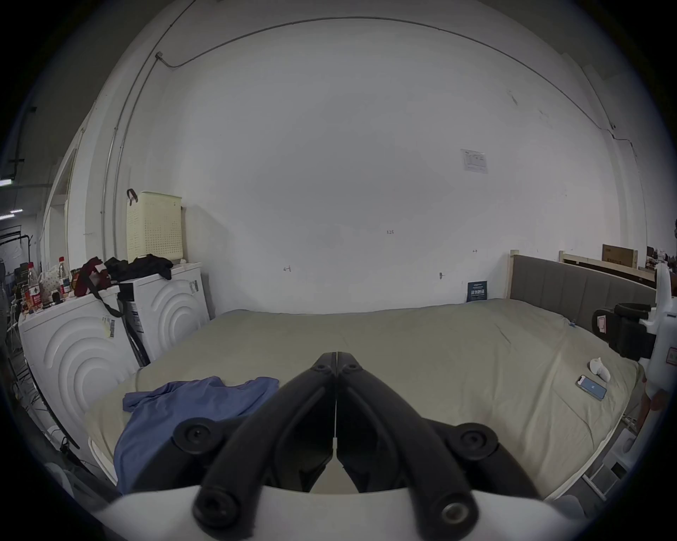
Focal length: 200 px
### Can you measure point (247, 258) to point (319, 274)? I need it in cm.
About 48.5 cm.

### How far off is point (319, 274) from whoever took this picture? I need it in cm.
It's about 120.6 cm away.

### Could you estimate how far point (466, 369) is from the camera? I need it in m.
Looks like 0.525 m.

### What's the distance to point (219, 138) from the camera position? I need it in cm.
Depth: 107.2 cm.

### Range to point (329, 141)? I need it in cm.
106.8 cm or so.

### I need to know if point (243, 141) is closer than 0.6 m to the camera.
Nope

